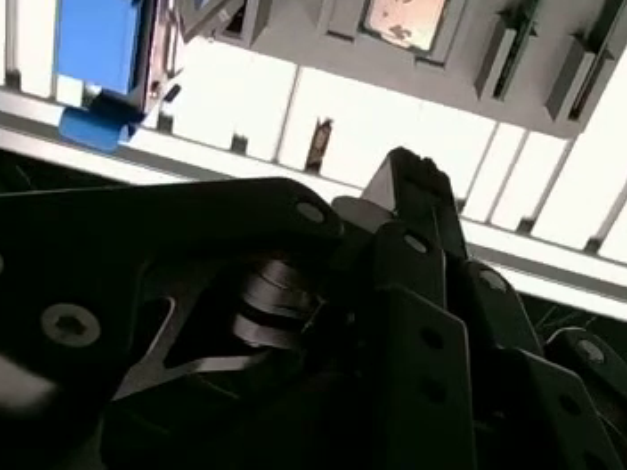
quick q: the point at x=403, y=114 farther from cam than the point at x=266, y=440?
yep
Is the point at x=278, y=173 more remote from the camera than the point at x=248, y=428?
yep
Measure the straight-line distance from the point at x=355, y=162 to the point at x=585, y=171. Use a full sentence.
In the real scene, the point at x=355, y=162 and the point at x=585, y=171 are separated by 12.0 cm, point to point.
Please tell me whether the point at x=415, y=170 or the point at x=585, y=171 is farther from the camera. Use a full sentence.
Between the point at x=415, y=170 and the point at x=585, y=171, the more distant from the lens is the point at x=585, y=171.
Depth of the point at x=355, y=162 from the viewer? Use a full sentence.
The depth of the point at x=355, y=162 is 37.2 cm.
